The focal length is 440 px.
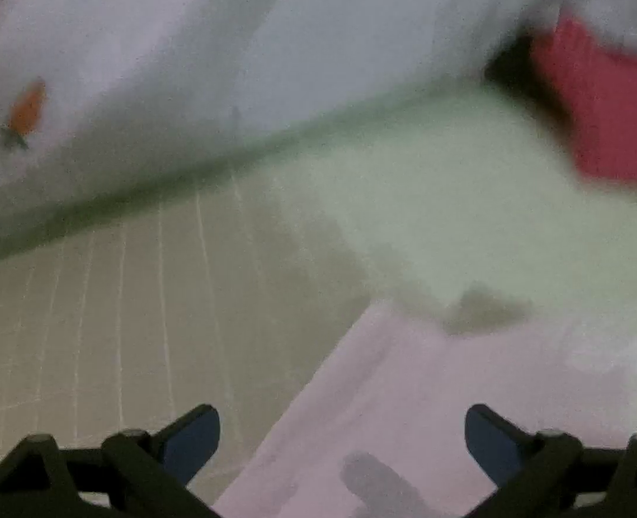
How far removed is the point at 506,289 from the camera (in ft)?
0.919

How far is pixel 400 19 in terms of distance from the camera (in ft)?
1.162

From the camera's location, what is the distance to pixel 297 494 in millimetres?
199

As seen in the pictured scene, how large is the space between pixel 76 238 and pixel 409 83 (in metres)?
0.378

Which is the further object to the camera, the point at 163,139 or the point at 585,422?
the point at 163,139

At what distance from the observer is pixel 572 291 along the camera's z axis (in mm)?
271

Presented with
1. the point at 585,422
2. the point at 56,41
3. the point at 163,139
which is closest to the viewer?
the point at 585,422

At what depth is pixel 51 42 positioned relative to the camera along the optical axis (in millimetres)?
260

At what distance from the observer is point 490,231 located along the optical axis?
0.325 meters

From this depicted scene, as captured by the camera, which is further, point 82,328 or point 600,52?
point 600,52

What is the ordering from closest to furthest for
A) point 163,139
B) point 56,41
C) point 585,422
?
point 585,422, point 56,41, point 163,139

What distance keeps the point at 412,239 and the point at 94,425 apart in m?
0.261

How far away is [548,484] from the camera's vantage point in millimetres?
62

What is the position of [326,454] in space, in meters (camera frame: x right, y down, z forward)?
(0.003, 0.102, 0.215)

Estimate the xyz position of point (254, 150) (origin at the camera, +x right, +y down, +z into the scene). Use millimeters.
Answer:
(-64, -107, 423)

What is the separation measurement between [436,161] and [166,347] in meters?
0.290

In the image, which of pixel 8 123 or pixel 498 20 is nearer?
pixel 8 123

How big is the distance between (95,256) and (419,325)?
0.293m

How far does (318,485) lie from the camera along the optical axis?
20.2 centimetres

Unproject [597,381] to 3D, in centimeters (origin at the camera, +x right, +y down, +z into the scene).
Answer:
(16.9, 7.1, 21.9)

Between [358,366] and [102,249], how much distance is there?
0.267 metres

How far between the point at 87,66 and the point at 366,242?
26.4cm

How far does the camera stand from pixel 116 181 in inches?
14.81
